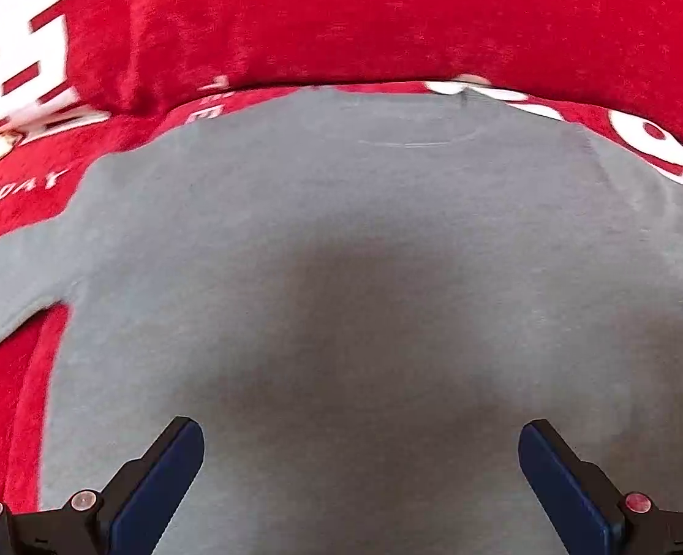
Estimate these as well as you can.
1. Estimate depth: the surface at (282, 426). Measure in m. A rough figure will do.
0.15 meters
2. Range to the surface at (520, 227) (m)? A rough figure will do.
0.20 meters
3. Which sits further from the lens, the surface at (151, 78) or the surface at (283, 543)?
the surface at (151, 78)
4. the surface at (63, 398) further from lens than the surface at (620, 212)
no
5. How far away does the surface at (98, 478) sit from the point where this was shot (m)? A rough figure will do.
0.14 meters
